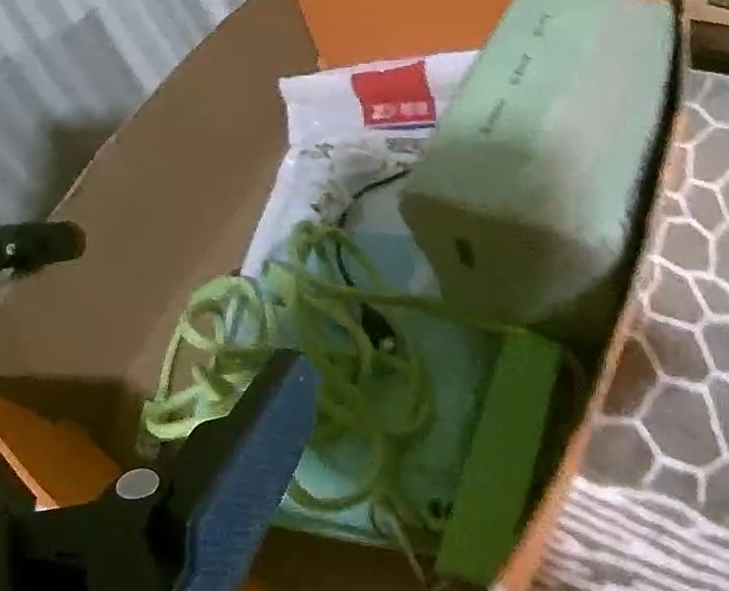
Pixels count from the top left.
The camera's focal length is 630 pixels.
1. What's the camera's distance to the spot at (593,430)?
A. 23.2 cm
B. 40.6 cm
A
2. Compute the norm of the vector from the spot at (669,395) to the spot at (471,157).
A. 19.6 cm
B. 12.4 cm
B
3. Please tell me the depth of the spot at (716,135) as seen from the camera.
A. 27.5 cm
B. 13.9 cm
A
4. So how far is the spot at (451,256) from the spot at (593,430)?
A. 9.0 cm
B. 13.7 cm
A
